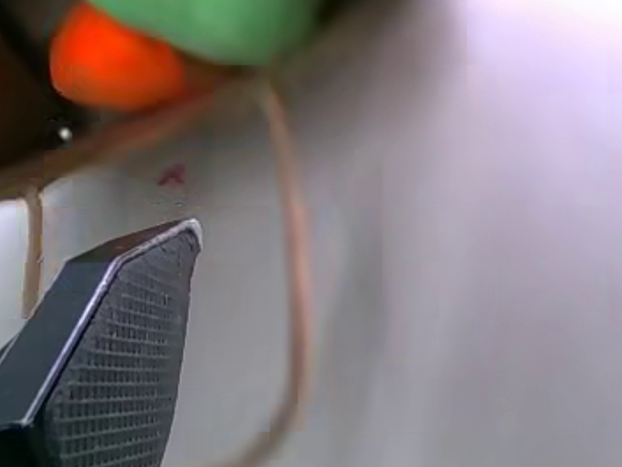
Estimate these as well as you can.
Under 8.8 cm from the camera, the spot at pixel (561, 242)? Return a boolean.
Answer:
false
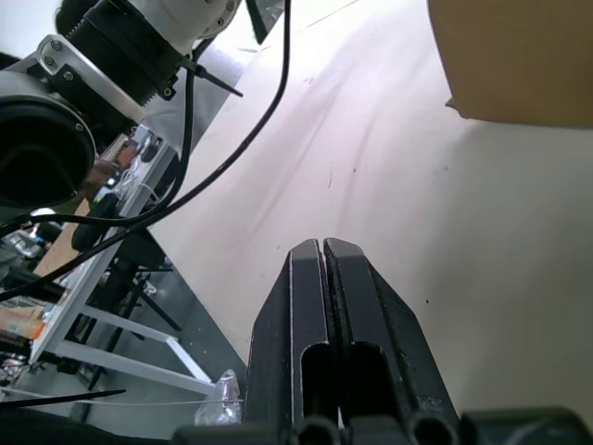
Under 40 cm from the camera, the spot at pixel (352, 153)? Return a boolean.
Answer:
true
